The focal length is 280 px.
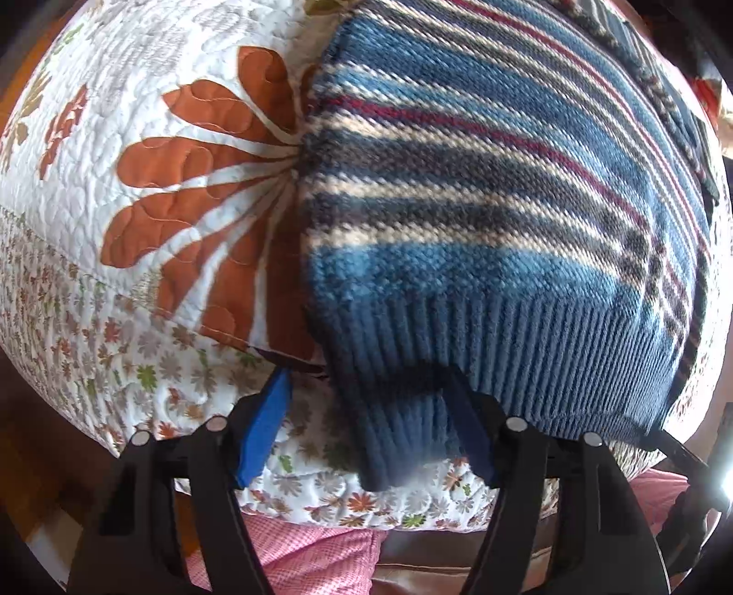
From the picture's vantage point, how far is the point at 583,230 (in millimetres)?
96

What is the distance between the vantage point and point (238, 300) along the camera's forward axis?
9.9 cm

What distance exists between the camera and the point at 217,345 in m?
0.10

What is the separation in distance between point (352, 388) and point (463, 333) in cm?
4.4

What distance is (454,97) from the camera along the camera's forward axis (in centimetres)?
8.2

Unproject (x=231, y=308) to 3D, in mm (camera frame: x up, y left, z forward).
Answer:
(-3, 52, 99)

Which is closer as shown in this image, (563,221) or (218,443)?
(218,443)

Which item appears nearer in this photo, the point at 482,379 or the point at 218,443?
the point at 218,443

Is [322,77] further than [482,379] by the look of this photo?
No

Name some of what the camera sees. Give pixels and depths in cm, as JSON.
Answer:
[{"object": "knitted sweater", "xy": [480, 183], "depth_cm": 8.9}, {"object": "flowered quilt", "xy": [150, 151], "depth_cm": 8.2}]

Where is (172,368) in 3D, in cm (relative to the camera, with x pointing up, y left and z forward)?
(-2.9, 8.5, 9.8)

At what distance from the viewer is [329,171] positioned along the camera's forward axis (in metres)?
0.08

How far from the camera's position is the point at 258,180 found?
0.09 meters

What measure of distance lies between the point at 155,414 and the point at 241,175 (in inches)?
4.42

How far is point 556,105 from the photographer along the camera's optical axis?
0.280ft

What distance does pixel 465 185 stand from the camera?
8.9 cm

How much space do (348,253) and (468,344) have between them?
5.4 cm

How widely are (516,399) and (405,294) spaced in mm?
73
